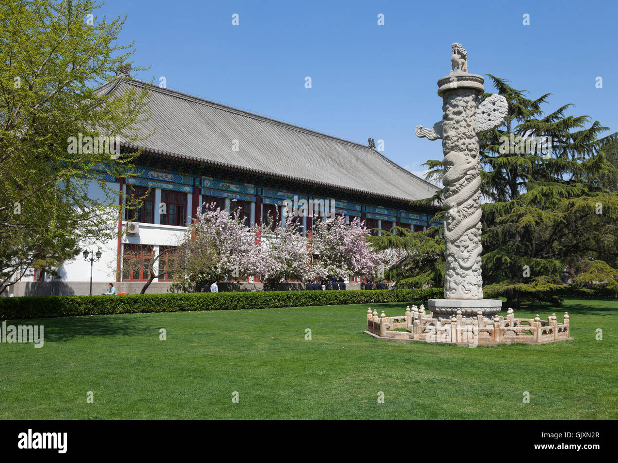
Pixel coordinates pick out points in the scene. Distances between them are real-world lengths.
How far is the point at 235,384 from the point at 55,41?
30.4 ft

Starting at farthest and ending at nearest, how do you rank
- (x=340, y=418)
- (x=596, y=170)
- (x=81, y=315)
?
(x=596, y=170) > (x=81, y=315) > (x=340, y=418)

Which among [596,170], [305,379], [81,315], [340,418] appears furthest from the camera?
[596,170]

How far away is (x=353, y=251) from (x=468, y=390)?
27558 mm

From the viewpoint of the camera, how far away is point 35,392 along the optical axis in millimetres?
7385

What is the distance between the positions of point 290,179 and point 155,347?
21.7m

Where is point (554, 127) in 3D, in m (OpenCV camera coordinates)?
(11.48, -4.87, 25.49)

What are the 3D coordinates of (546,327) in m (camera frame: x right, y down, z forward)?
(5.35, 2.17, 12.30)

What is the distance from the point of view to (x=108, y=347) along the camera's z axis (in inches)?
456

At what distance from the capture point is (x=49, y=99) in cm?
1223

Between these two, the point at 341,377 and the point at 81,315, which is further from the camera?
the point at 81,315

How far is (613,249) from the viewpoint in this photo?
24335mm

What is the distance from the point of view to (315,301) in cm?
2848

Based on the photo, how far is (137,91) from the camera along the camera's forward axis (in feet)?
105

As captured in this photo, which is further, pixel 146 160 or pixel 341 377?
pixel 146 160

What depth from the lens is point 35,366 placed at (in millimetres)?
9365

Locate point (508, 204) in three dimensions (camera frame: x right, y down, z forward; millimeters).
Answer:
(8549, -1155, 23364)

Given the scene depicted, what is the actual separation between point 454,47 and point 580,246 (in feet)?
50.2

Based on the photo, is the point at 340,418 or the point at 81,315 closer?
the point at 340,418

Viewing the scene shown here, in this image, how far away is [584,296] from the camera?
132 feet

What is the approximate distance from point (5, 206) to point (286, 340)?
23.8 ft

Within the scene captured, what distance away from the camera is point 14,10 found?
11942 mm
